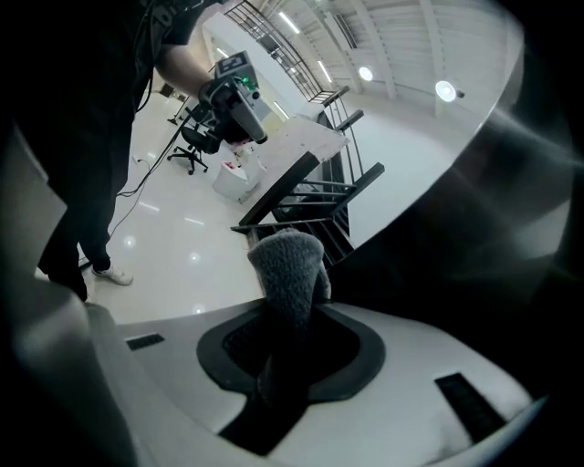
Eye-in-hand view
Q: Please report the distance between the lens and point [342, 217]. I need it in feet.
A: 10.0
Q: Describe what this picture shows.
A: A wide-angle view shows grey fabric at a dark-rimmed opening in a pale surface, with a person in dark clothes holding a device at the left and a bright room with a shiny white floor, an office chair and a black-framed structure behind.
Q: Distance from camera to the cloth located at [287, 266]: does it exceed 0.2 feet? Reply YES or NO.
A: YES
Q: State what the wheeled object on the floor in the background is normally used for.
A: It is an office chair, normally used for sitting at a desk.
Q: Estimate depth: point [281, 129]. I need it in feet.
A: 7.7
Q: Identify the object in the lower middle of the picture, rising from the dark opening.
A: It is a piece of fuzzy grey fabric, which looks like a sock or a cloth.
